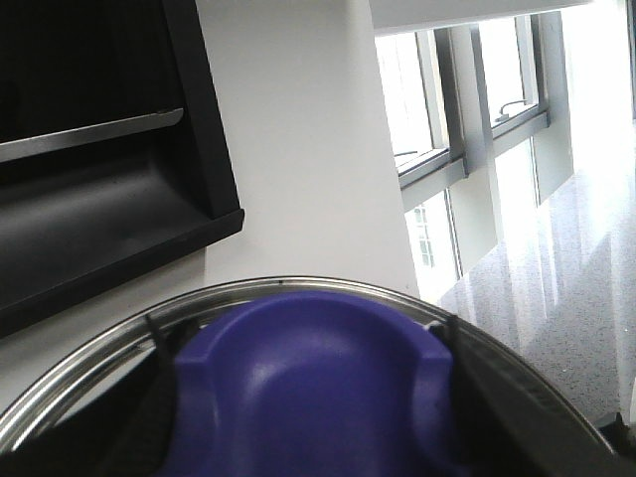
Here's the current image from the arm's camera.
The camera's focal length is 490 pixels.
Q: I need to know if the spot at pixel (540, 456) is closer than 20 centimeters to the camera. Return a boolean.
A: true
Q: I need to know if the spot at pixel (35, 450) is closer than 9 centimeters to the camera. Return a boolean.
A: true
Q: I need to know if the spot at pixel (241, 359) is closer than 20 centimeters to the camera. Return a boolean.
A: true
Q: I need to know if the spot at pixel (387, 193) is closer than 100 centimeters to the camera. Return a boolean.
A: true
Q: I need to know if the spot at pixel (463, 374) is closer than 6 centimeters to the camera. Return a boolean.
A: false
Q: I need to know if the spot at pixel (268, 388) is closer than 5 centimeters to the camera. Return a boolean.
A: false
